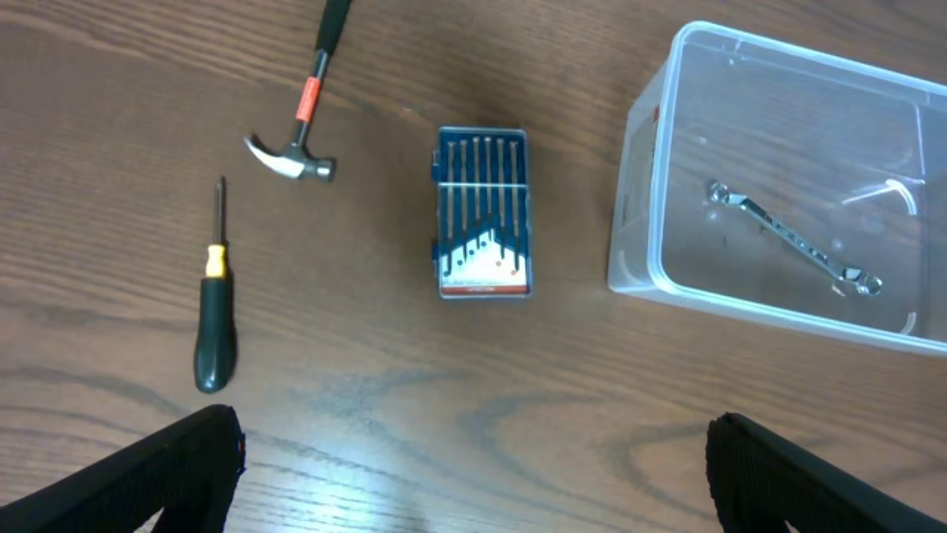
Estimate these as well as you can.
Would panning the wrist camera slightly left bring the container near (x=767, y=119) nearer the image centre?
no
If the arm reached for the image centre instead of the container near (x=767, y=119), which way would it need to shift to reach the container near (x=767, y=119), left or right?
right
